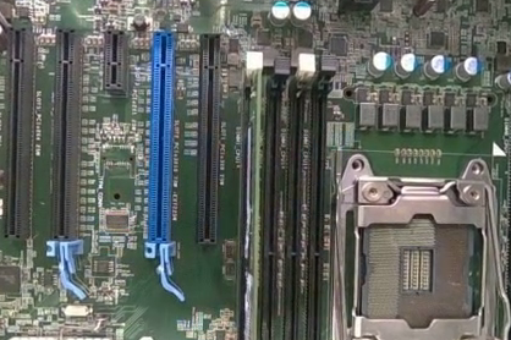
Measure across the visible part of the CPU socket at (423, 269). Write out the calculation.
Real span ≈ 7.7 cm
Endpoints: (333, 269), (501, 269)
Span in pixels = 501 - 333 = 168 px
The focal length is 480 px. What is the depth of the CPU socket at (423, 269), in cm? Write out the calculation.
Distance = focal length · real span / span in pixels = 480 · 7.7 / 168 = 22.0 cm
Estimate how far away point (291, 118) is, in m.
0.216
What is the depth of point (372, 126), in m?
0.217
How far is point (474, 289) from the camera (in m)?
0.221
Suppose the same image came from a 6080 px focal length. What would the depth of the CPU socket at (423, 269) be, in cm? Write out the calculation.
Distance = focal length · real span / span in pixels = 6080 · 7.7 / 168 = 278.7 cm
